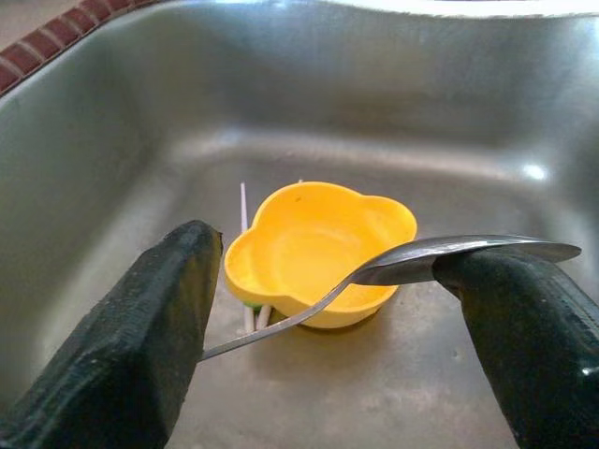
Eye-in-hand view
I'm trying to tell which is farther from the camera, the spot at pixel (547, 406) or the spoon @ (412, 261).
The spoon @ (412, 261) is more distant.

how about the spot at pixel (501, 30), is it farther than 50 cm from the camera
No

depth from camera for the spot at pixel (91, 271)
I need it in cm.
Somewhere near 29.5 cm.

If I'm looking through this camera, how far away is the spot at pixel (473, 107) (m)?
Approximately 0.292 m.

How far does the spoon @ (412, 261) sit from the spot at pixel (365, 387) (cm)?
I get 16.7 cm.

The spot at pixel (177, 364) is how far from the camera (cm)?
Around 7.0 cm.

